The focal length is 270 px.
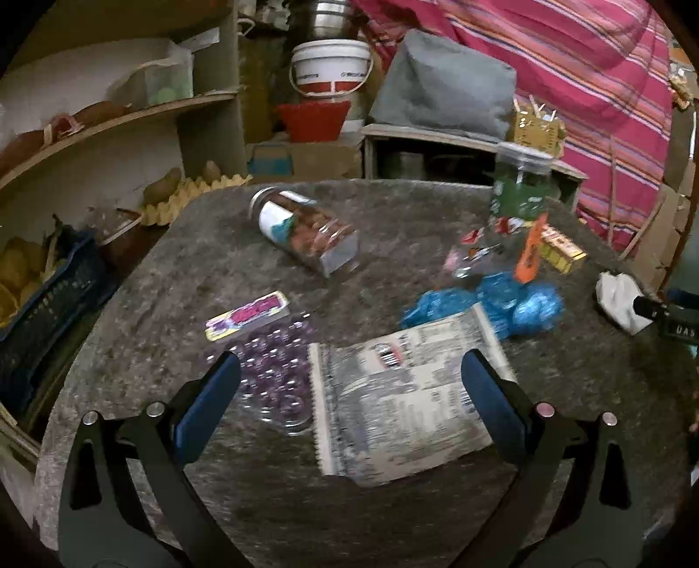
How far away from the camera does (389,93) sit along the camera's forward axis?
796 mm

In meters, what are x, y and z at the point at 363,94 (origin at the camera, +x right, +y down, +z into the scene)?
(0.051, -0.688, 0.845)

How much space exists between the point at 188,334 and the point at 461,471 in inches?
8.46

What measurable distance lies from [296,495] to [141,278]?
278 millimetres

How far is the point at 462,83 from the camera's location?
624 mm

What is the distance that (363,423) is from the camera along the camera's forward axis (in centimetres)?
12.6

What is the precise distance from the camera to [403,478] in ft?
0.36

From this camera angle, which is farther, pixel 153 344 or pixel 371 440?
pixel 153 344

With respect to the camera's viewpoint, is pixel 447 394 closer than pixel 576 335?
Yes

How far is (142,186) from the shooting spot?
0.58 meters

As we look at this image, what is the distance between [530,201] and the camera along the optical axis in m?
0.20

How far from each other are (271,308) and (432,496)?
17.1 centimetres

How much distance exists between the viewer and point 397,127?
0.80m

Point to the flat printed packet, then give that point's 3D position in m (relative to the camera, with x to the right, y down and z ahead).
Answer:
[401,394], at (0.028, 0.063, 0.136)

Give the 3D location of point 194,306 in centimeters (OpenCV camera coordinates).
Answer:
(-13.8, 2.5, 21.2)

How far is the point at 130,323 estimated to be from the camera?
0.622ft

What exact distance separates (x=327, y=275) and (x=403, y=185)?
0.836 ft

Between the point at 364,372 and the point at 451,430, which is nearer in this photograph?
the point at 451,430
